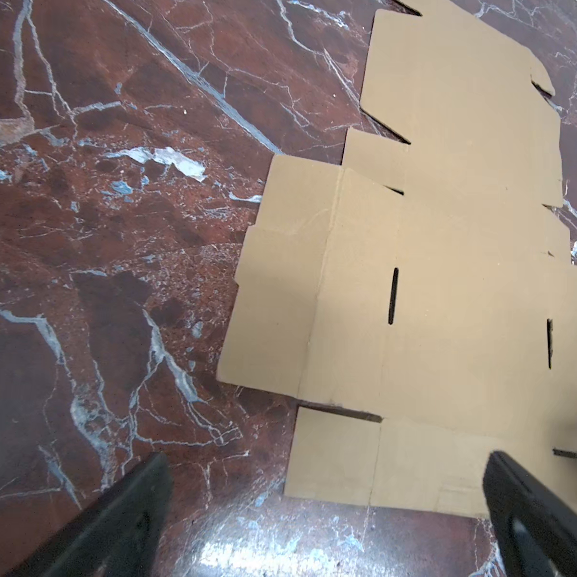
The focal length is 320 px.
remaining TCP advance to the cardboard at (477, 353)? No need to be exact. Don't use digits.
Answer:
One hundred thirty-seven millimetres
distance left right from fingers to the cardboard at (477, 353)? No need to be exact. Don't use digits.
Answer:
One hundred sixteen millimetres right
